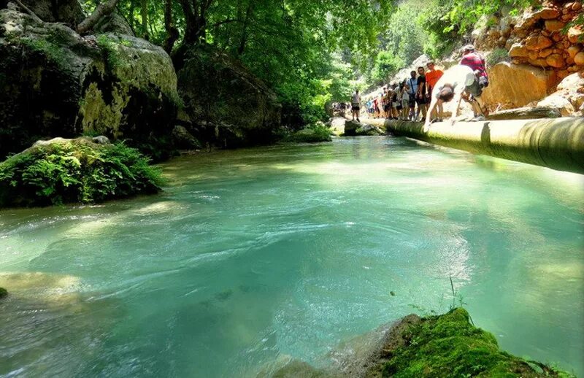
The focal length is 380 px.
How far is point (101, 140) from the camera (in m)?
7.32
